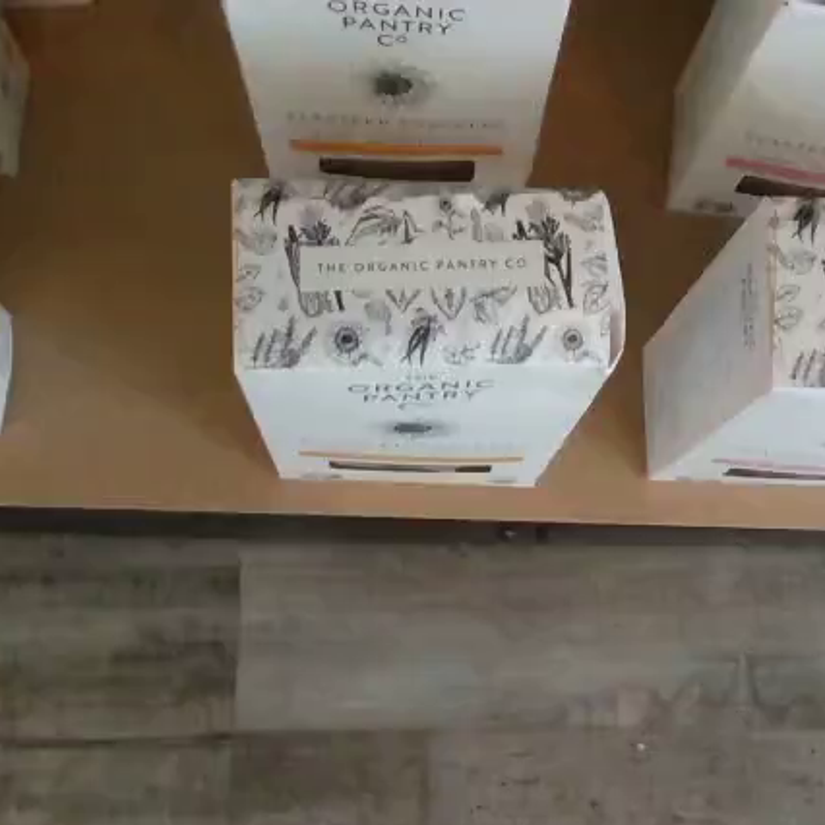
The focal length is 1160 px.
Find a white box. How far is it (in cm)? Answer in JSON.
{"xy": [430, 334], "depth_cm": 36.6}
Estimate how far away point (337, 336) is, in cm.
36.5
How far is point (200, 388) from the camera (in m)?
0.547
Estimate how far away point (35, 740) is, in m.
0.583
